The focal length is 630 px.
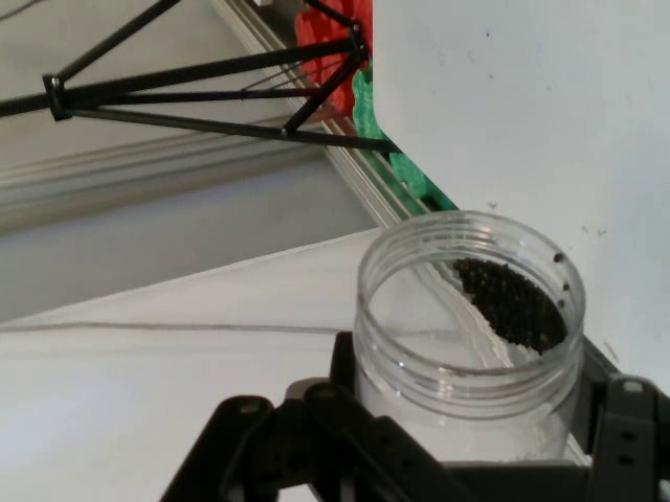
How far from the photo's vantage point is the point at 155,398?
75.8 centimetres

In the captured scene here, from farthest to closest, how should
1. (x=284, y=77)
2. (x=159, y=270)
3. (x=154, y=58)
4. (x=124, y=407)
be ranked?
(x=154, y=58) → (x=284, y=77) → (x=159, y=270) → (x=124, y=407)

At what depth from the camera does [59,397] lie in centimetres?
76.5

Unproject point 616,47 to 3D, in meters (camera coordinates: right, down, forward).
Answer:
(0.188, -0.137, 0.426)

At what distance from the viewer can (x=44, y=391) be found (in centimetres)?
77.3

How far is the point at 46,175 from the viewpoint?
1.06 m

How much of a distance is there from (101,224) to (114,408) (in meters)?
0.39

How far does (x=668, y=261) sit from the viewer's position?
1.411ft

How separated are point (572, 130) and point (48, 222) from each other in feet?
2.81

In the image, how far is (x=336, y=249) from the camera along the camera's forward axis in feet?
3.16

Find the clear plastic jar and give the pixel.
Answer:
(469, 335)

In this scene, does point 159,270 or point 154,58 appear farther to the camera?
point 154,58

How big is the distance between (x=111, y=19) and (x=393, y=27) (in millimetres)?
1407

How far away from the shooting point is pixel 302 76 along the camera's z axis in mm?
1239

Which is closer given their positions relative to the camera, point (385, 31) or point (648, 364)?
point (648, 364)

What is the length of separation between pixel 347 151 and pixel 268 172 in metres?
0.17

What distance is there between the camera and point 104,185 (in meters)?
1.09

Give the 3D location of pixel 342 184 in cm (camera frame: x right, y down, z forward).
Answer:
(1.5, -12.0, 110.3)
